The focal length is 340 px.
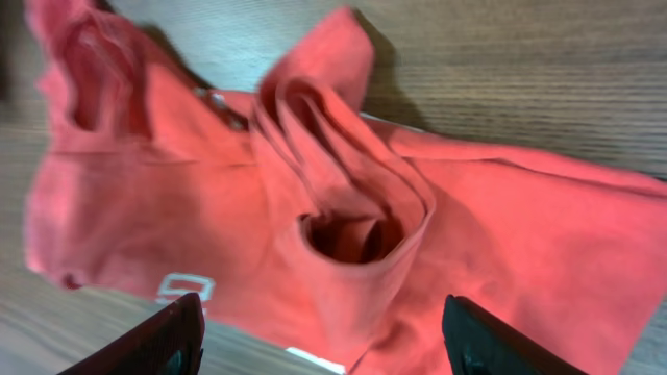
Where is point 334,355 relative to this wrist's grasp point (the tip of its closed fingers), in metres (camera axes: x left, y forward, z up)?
(-0.003, 0.119, -0.073)

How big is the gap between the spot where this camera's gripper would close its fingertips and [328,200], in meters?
0.080

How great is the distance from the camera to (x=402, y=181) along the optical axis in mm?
166

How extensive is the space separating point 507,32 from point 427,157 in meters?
0.068

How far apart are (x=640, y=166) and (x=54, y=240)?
36.9 cm

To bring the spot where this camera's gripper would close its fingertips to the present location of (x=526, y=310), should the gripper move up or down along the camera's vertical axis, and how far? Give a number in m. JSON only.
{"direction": "down", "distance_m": 0.027}

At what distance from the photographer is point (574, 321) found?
0.158 metres

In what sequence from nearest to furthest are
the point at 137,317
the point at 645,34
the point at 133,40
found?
the point at 645,34 → the point at 133,40 → the point at 137,317

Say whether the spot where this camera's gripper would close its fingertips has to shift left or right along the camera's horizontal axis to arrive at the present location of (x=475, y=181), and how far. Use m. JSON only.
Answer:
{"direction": "right", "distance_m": 0.071}

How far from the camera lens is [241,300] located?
22.7 cm

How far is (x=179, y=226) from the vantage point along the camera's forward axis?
0.777 feet

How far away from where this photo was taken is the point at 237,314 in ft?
0.754

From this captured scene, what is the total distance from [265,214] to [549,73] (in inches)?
6.73

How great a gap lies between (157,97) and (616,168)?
0.254 metres

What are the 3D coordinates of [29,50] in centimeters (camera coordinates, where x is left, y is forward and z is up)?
(26.3, 29.4, 11.9)

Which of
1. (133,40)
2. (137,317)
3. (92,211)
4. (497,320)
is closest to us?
(497,320)

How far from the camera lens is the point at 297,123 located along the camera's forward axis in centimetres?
16.3

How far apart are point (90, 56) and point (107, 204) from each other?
0.103 metres

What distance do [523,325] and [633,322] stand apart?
0.043m

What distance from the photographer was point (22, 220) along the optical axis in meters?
0.352

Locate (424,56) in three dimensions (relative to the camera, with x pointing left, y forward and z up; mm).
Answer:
(-48, 172, 66)

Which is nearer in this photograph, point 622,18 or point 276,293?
point 622,18

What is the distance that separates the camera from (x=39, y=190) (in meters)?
0.259

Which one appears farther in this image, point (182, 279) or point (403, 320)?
point (182, 279)

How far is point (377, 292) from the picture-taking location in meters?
0.164

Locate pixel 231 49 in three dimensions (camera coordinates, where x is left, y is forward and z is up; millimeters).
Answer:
(63, 215, 87)

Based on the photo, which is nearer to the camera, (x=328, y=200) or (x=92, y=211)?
(x=328, y=200)
